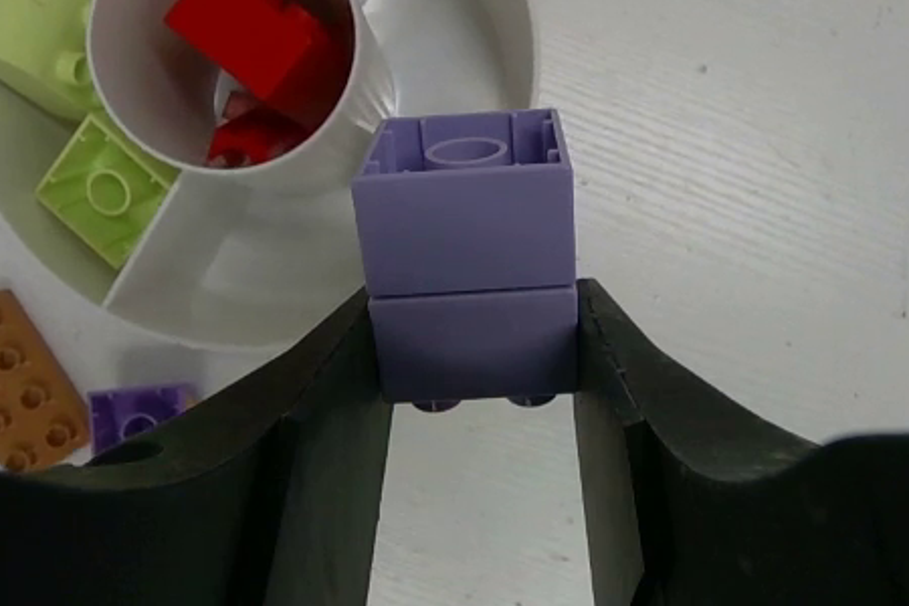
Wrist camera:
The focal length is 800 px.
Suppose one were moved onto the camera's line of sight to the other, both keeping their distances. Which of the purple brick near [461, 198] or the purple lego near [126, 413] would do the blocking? the purple brick
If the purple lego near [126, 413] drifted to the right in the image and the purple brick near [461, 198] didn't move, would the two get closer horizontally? yes
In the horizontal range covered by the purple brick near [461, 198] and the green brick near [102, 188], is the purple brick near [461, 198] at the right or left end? right
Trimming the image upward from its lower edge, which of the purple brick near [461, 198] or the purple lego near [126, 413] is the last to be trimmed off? the purple brick
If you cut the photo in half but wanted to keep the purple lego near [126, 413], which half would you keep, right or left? left
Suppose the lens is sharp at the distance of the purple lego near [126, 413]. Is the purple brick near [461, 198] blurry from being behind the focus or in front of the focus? in front of the focus
